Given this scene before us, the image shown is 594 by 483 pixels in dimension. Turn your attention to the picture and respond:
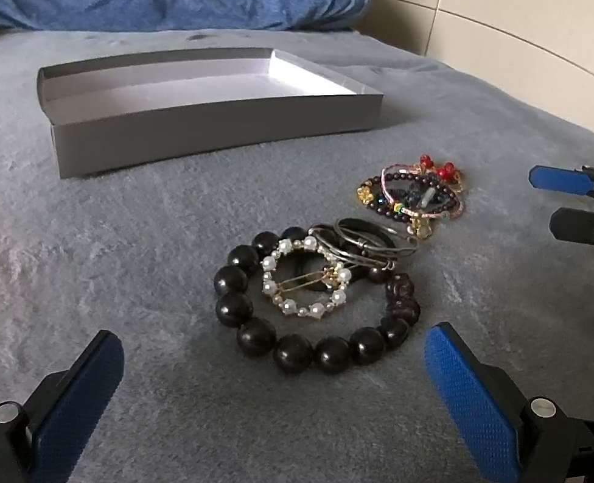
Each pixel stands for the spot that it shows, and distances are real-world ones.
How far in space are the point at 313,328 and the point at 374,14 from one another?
201.7 centimetres

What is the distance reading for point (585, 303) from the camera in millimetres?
186

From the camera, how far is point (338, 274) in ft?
0.549

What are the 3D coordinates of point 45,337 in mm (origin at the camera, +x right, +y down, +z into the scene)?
(-95, 38, 117)

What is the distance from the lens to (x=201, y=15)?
2.873ft

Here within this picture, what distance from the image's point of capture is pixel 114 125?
0.639 ft

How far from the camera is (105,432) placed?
0.314 ft

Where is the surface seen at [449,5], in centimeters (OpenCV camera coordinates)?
(68.6, -101.6, 130.7)

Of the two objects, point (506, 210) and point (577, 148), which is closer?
point (506, 210)

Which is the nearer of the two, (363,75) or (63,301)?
(63,301)

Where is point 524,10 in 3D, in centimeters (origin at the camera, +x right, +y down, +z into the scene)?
(88.0, -85.1, 102.1)

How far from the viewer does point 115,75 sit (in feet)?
1.089

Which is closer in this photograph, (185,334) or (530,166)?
(185,334)

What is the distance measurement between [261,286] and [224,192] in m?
0.080

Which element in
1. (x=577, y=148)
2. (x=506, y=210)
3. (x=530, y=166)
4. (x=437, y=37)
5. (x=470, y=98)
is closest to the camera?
(x=506, y=210)

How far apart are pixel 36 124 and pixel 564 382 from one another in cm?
40.8

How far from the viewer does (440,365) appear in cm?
10.1

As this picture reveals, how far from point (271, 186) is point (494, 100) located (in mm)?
630

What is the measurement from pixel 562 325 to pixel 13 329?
26.5 cm

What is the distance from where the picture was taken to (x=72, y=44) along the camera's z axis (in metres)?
0.532

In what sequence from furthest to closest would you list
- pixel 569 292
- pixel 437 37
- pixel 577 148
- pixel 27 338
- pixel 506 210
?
pixel 437 37 → pixel 577 148 → pixel 506 210 → pixel 569 292 → pixel 27 338

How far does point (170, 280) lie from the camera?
155 millimetres

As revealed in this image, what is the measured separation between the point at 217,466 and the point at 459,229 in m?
0.201
